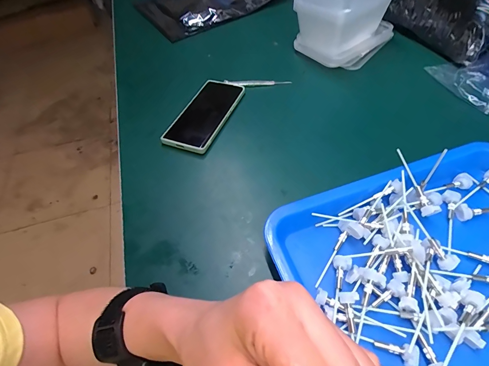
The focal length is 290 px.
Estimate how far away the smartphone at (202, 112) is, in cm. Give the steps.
Opposite edges: (225, 82), (180, 149)
Physical size across the view ≈ 12.6 cm
Apparent size = √((225 − 180)² + (149 − 82)²) = 81 px
Distance = focal length × physical size ÷ apparent size = 290 × 12.6 ÷ 81 = 45.1 cm
